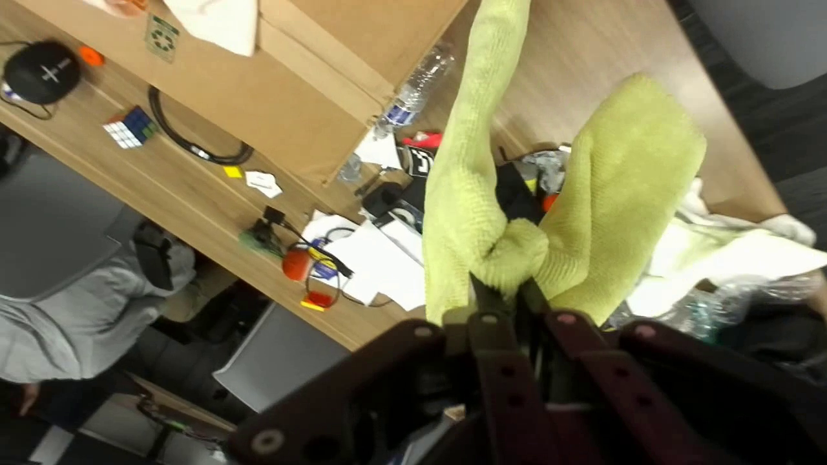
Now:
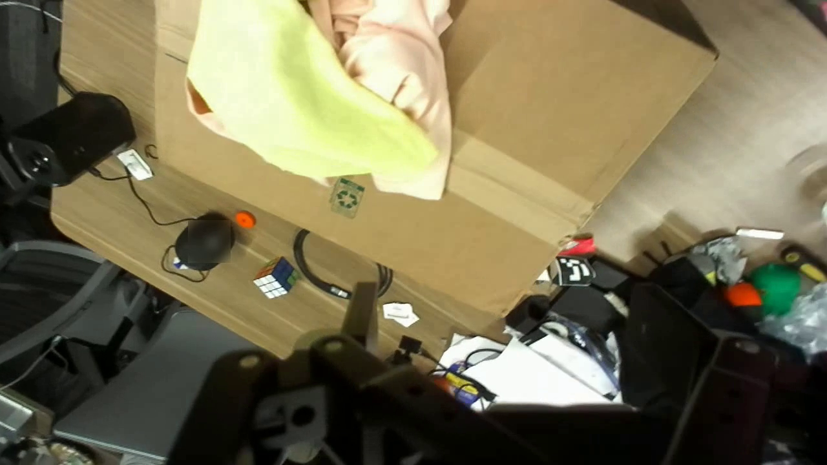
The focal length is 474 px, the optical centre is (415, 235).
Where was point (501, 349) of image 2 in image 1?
[355, 228]
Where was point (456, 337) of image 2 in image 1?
[317, 213]
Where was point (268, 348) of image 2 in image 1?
[132, 204]
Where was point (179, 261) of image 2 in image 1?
[10, 88]
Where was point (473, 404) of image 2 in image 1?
[331, 278]
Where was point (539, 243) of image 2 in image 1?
[350, 119]
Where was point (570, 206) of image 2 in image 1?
[375, 86]
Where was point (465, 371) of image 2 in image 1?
[325, 246]
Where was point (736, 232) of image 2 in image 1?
[559, 148]
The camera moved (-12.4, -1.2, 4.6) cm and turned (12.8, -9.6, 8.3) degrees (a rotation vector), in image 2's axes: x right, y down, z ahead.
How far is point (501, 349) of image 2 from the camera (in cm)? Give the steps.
Same point in image 1: (355, 228)
Lens distortion: small
Without the rotation = (355, 228) rotated by (-12.8, 9.6, -8.3) degrees = (442, 338)
Disparity in x = 442 - 501 = -59 px
Pixels from centre = 442 - 415 = 27 px
Depth = (focal length * move right - pixels from centre * move ahead) / disparity = (474 * (-12.4) - 27 * 4.6) / (-59) = (-5877.6 - 124.2) / (-59) = -6001.8 / (-59) = 101.7 cm
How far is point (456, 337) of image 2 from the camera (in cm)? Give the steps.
Same point in image 1: (317, 213)
Lens distortion: small
Without the rotation = (317, 213) rotated by (-12.8, 9.6, -8.3) degrees = (402, 328)
Disparity in x = 402 - 456 = -54 px
Pixels from centre = 402 - 415 = -13 px
Depth = (focal length * move right - pixels from centre * move ahead) / disparity = (474 * (-12.4) - (-13) * 4.6) / (-54) = (-5877.6 - (-59.8)) / (-54) = -5817.8 / (-54) = 107.7 cm
